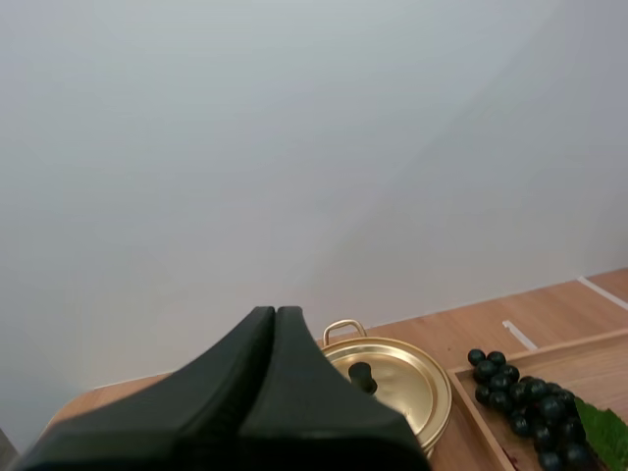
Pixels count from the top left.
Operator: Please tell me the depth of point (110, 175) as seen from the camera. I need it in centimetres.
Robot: About 47.0 centimetres.
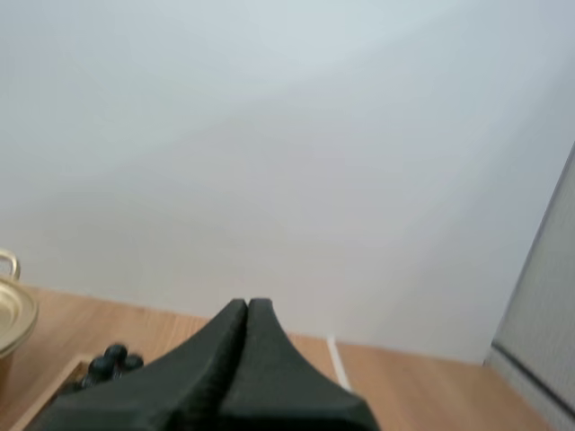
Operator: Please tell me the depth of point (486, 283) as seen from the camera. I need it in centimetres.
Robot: About 52.2 centimetres.
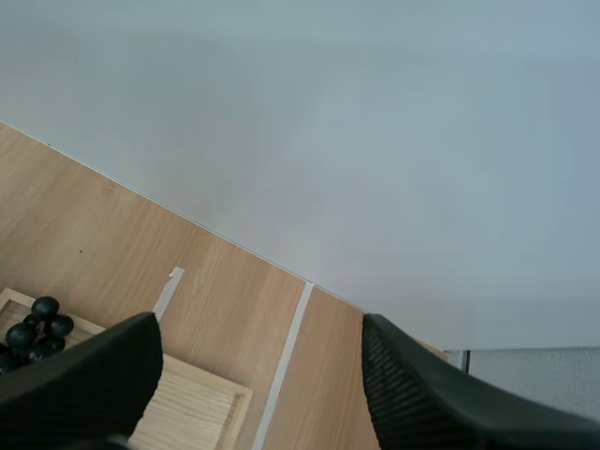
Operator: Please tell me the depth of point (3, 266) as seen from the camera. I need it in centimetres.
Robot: About 34.9 centimetres.
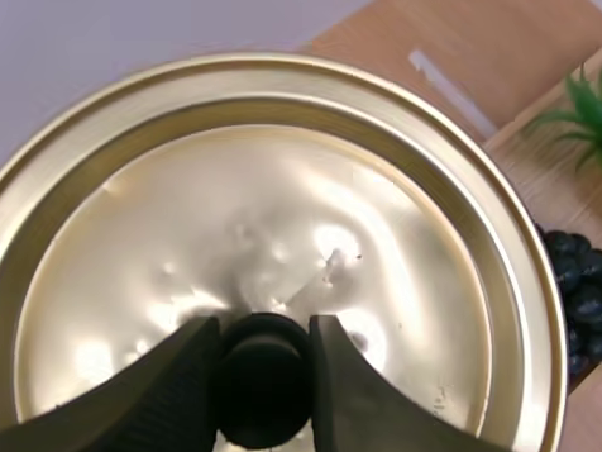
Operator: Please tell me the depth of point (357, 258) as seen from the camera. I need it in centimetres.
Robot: About 15.8 centimetres.
